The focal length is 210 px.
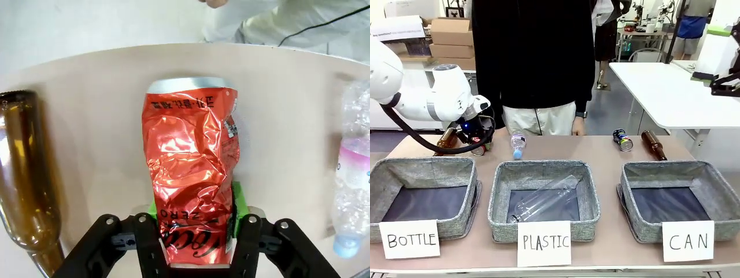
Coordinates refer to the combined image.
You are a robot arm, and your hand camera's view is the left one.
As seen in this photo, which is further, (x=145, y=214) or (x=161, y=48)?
(x=161, y=48)

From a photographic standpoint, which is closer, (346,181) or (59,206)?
(346,181)

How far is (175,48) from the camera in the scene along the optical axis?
0.441ft

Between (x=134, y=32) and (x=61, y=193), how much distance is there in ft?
2.70

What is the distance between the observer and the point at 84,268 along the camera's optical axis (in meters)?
0.07

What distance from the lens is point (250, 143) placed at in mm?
150

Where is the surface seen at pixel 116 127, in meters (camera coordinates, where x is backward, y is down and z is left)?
(-0.145, -0.011, 0.049)

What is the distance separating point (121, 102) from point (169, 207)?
8.0 cm

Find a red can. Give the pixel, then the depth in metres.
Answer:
[191, 174], 0.109 metres

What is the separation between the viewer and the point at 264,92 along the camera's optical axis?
14.3 cm

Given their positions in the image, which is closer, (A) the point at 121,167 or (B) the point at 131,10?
(A) the point at 121,167

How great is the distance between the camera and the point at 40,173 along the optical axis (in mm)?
130

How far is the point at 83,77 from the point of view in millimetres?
137

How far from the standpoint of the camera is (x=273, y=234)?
93 mm

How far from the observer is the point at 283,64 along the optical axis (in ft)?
0.45

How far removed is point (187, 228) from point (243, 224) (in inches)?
1.25

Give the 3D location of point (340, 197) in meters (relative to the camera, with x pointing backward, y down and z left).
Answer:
(-0.145, 0.049, -0.137)

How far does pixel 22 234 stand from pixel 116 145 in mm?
107
